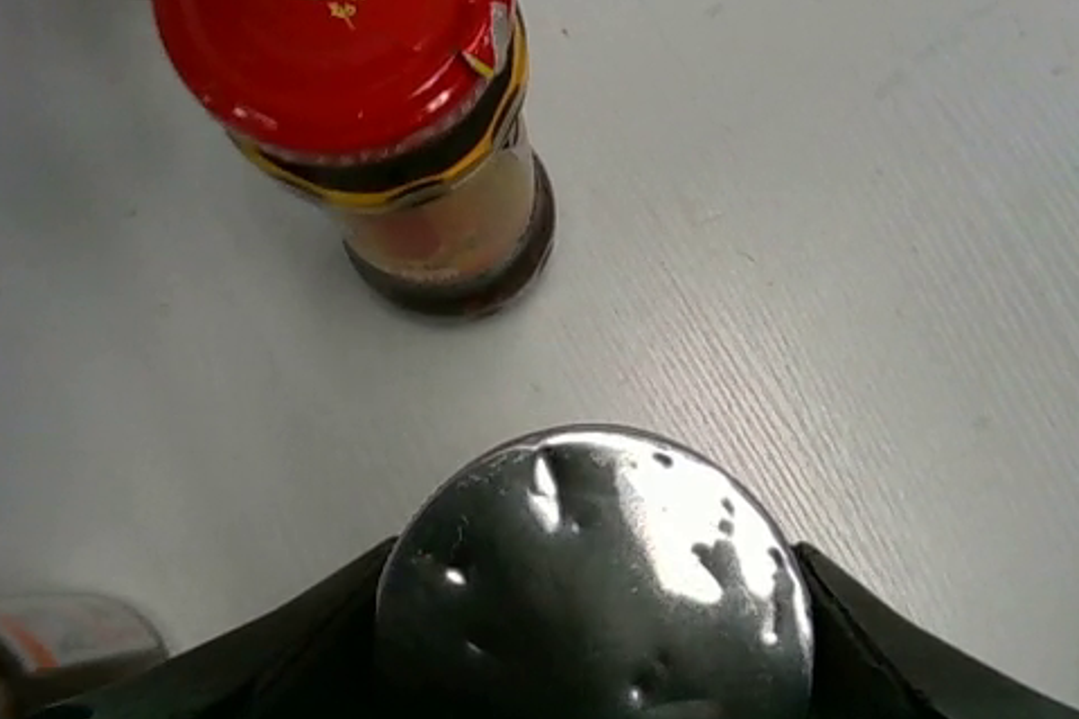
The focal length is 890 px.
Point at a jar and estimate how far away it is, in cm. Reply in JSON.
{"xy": [366, 68], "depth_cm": 15.5}
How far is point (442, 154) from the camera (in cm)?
17.0
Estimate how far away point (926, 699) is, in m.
0.082
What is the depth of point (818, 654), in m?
0.118
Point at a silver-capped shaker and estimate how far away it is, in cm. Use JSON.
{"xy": [593, 643], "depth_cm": 10.6}
